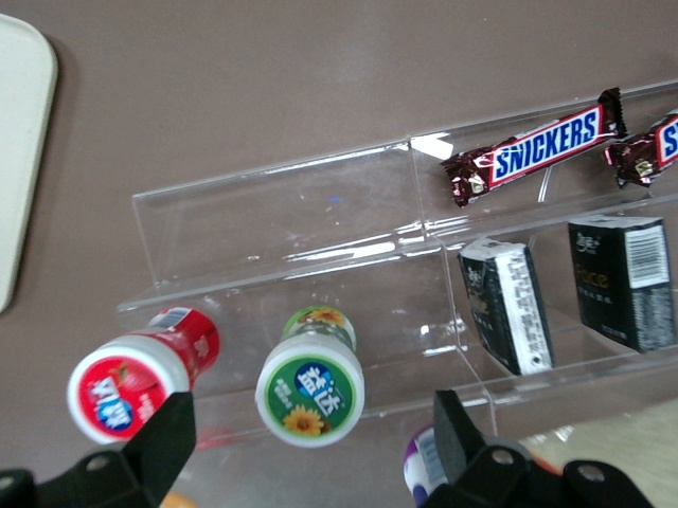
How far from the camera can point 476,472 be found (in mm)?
90

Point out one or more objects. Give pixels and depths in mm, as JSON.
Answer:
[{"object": "green gum", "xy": [311, 389], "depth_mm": 201}, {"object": "purple-lidded bottle", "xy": [423, 467], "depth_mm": 198}]

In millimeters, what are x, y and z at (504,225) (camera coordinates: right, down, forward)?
(139, -25, 352)

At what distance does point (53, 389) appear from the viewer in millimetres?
377

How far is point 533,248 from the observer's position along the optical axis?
0.350m

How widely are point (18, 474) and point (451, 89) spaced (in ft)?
1.171

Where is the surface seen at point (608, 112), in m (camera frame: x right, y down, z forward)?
(0.197, -0.106, 0.300)

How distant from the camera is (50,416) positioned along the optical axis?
1.248 ft

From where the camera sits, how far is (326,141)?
13.81 inches

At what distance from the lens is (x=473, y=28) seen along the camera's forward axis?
0.338 metres

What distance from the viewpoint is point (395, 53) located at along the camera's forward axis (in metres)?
0.342

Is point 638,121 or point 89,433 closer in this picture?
point 89,433

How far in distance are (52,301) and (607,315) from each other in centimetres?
44.2

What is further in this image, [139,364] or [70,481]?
[139,364]

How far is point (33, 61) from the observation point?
34.0cm

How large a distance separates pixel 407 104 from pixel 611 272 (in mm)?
205

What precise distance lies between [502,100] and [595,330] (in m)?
0.201

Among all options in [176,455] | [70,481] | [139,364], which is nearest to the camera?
[70,481]
